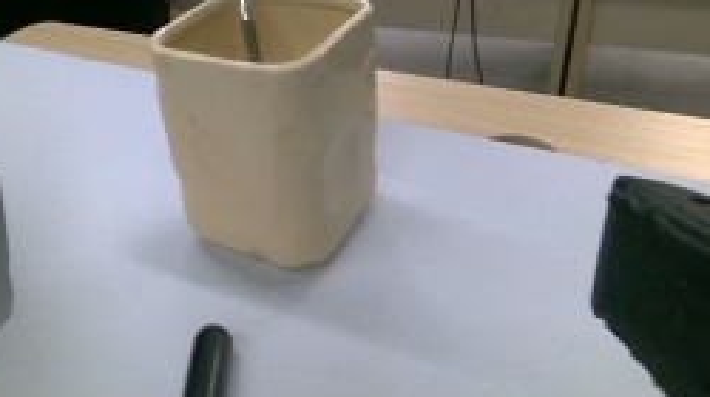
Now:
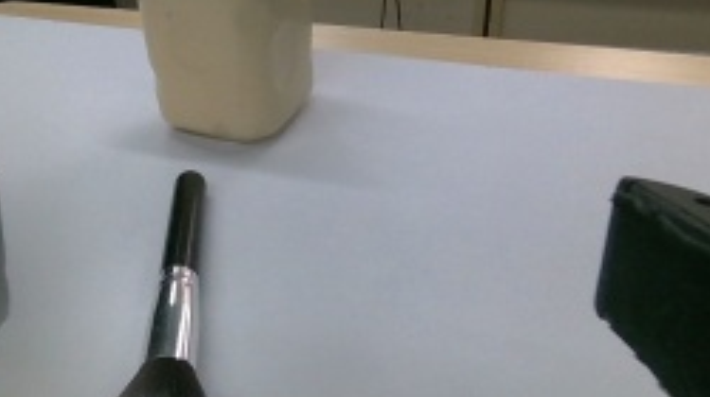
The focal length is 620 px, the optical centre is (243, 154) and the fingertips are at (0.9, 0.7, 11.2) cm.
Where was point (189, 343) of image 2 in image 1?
out of view
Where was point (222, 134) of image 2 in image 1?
[260, 257]
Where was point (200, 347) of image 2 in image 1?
out of view
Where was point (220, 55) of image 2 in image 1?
[256, 174]
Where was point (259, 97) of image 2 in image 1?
[305, 224]
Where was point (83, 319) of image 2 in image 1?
out of view
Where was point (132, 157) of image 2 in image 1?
[150, 277]
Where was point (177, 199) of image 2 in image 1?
[195, 361]
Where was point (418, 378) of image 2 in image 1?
out of view
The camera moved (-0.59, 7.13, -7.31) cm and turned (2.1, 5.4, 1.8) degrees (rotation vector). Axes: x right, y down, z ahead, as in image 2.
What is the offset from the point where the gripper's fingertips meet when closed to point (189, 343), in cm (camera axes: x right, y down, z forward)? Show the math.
Same point in image 1: out of view, so can't triangulate
Depth by eye ≈ 22.3 cm
Right of the camera = (x - centre x) × depth / focal length = (189 - 243) × 22.3 / 620 = -1.9 cm
Down from the camera = (y - centre y) × depth / focal length = (343 - 154) × 22.3 / 620 = 6.8 cm
Offset = (right, down, depth) - fingertips = (-1.9, 6.8, 22.3) - (0.9, 0.7, 11.2) = (-2.8, 6.1, 11.1) cm
If I closed now, would that point be between the fingertips? no
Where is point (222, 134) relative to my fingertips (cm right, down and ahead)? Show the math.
Same point in image 1: (260, 257)
Lens distortion: small
Corrected for the turn = (260, 257) rotated by (-2.1, -5.4, -1.8) degrees = (205, 281)
Parallax in y = 281 - 134 = 147 px
Pixels from centre = 281 - 154 = 127 px
Depth = (focal length × move down - pixels from centre × move ahead) / parallax = (620 × 7.13 - 127 × (-7.31)) / 147 = (4420.6 - (-928.37)) / 147 = 5348.97 / 147 = 36.4 cm
Right of the camera = (x - centre x) × depth / focal length = (222 - 243) × 36.4 / 620 = -1.2 cm
Down from the camera = (y - centre y) × depth / focal length = (134 - 154) × 36.4 / 620 = -1.2 cm
Offset = (right, down, depth) - fingertips = (-1.2, -1.2, 36.4) - (0.9, 0.7, 11.2) = (-2.1, -1.9, 25.2) cm
If I closed now, would that point be between the fingertips? no
